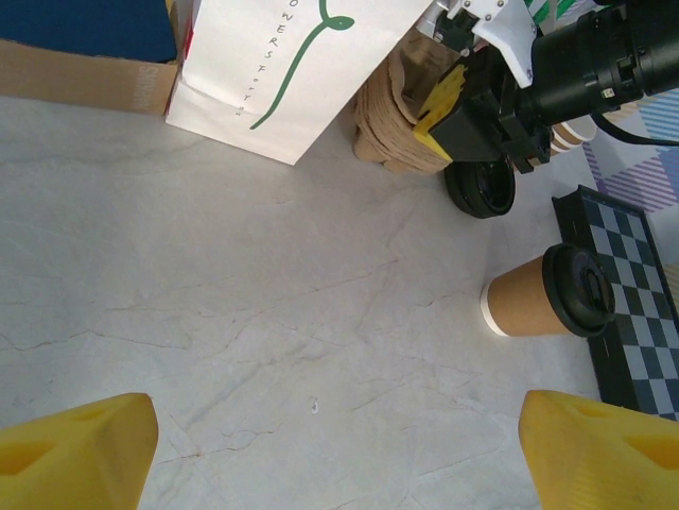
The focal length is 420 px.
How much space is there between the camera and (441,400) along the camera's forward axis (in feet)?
1.243

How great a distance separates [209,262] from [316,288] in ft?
0.296

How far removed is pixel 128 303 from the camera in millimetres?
270

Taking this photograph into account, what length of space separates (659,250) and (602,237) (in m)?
0.216

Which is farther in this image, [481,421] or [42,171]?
[481,421]

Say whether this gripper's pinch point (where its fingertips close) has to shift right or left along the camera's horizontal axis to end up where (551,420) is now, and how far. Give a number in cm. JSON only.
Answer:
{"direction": "right", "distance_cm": 4.2}

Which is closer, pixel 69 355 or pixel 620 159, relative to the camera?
pixel 69 355

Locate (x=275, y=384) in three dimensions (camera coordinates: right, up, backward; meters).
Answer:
(-0.042, -0.093, -0.304)

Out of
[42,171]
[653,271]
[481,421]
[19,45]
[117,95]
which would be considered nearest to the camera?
[19,45]

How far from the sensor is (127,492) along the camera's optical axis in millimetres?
82

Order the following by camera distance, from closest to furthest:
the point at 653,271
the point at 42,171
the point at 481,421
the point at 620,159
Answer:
1. the point at 42,171
2. the point at 481,421
3. the point at 653,271
4. the point at 620,159

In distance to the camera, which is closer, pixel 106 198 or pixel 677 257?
pixel 106 198

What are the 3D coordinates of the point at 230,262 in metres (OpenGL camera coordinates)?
(-0.078, -0.005, -0.316)

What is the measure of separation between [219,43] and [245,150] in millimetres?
111

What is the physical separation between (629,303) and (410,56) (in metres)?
0.429

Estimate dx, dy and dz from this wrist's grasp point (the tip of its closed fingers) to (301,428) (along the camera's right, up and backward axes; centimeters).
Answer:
(-2.4, -9.0, -21.0)

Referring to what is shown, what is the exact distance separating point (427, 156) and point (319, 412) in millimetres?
236

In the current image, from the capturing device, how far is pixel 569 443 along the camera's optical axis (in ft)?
0.247

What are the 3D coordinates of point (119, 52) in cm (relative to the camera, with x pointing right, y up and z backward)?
(-14.0, 13.3, -27.1)

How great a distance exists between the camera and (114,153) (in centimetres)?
29.6

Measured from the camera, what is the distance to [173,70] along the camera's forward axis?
0.282 metres

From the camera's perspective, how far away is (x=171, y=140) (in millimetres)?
322

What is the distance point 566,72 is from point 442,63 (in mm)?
168

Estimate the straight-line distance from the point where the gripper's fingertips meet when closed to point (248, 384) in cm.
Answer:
21.7

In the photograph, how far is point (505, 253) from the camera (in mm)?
501

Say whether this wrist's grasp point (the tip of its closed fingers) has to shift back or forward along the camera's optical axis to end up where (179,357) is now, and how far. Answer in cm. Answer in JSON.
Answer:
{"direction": "forward", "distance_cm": 18.3}

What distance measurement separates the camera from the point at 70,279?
10.13 inches
